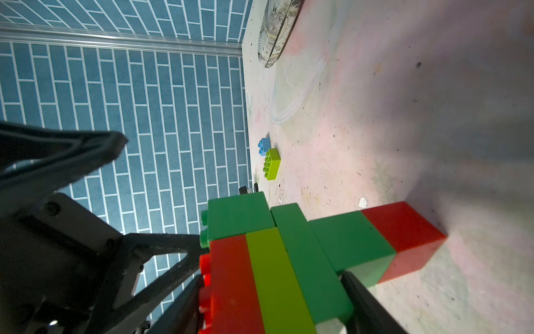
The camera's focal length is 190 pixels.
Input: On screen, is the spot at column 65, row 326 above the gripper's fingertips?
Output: no
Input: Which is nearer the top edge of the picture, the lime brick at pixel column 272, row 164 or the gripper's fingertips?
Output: the lime brick at pixel column 272, row 164
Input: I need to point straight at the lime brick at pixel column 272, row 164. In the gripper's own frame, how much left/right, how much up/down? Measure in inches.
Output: 0.1 inches to the right, 2.7 inches down
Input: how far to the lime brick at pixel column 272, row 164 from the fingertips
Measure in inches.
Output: around 11.4 inches
